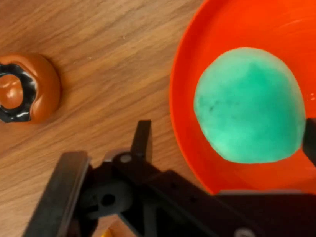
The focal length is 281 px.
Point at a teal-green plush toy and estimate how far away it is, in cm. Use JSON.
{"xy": [252, 114], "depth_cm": 15.0}
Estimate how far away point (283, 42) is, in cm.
19.4
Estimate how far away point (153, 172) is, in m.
0.106
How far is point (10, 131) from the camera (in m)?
0.261
